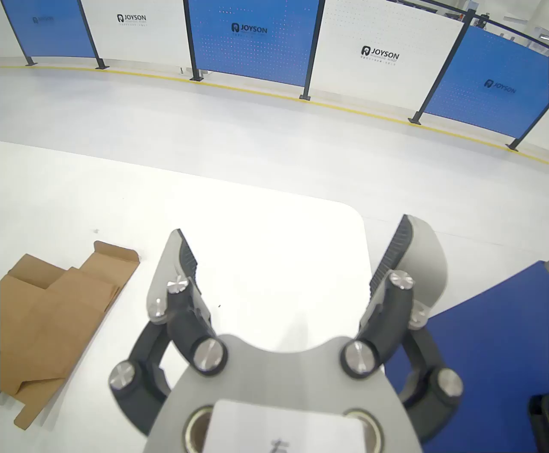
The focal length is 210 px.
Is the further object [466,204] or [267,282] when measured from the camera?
[466,204]

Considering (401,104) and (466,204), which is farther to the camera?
(401,104)

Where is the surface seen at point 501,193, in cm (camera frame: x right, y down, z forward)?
(210.7, -21.6, 188.1)

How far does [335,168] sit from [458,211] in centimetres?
104.0

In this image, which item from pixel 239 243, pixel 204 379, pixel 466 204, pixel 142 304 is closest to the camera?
pixel 204 379

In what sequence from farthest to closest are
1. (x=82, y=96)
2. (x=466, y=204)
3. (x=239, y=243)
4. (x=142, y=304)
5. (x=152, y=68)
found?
(x=152, y=68)
(x=82, y=96)
(x=466, y=204)
(x=239, y=243)
(x=142, y=304)

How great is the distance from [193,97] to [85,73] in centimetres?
188.3

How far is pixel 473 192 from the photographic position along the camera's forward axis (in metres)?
1.834

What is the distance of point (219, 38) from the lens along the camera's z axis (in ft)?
7.954

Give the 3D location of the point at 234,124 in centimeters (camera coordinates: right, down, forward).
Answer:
(-48.1, -96.7, 214.1)

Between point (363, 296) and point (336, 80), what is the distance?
2.923 metres

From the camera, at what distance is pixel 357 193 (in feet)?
5.363

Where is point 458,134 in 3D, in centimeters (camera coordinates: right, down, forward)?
(232.9, -106.4, 262.6)

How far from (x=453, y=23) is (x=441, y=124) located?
108.1 cm

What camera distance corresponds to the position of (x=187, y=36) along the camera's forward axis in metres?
2.426

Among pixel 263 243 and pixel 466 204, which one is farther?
pixel 466 204

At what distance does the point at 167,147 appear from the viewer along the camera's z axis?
5.690ft

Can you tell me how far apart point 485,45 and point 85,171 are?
335.8 centimetres

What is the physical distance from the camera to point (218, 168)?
163.1cm

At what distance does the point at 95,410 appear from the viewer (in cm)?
18.7

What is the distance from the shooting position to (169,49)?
2.569 metres

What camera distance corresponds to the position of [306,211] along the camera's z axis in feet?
1.397

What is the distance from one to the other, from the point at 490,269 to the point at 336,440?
189.2 centimetres
